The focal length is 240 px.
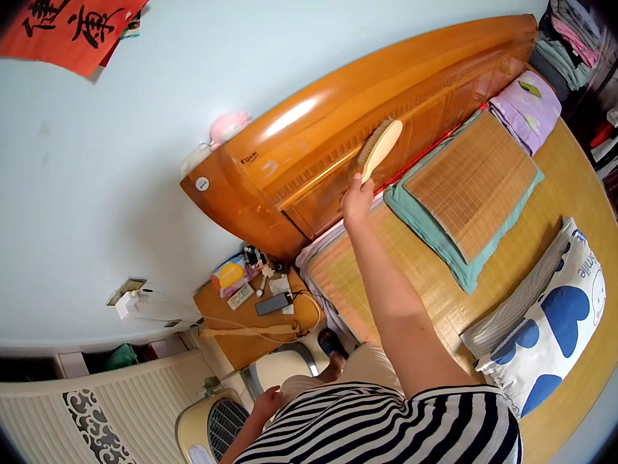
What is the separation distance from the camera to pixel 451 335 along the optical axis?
667 mm

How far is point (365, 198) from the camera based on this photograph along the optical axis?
17.92 inches

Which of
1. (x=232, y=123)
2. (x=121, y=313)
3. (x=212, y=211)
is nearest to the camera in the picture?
(x=232, y=123)

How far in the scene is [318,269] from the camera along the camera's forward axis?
0.78 m

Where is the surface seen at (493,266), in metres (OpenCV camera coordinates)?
(0.685, 0.126, 0.678)

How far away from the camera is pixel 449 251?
67.9cm

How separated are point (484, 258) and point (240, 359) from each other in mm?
989

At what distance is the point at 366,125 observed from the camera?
0.47 m

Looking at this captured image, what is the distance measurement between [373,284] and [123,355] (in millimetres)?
1165

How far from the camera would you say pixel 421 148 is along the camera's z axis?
0.73m

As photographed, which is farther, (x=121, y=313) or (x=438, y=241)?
(x=438, y=241)

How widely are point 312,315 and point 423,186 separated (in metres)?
0.58

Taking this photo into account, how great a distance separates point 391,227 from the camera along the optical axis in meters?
0.78

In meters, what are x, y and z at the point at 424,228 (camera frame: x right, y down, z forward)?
(0.377, -0.011, 0.714)

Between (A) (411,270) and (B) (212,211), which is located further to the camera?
(A) (411,270)

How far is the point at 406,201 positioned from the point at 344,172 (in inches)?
10.90

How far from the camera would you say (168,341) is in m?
1.15

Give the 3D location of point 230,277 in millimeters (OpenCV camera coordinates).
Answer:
(-286, 167, 829)

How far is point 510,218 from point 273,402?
100.4 cm

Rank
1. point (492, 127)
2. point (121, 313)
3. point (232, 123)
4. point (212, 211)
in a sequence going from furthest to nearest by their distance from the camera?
1. point (492, 127)
2. point (121, 313)
3. point (212, 211)
4. point (232, 123)

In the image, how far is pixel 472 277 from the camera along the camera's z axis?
0.66 m

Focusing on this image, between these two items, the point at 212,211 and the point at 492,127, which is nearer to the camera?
the point at 212,211

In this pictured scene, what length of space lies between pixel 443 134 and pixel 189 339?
1.71 m
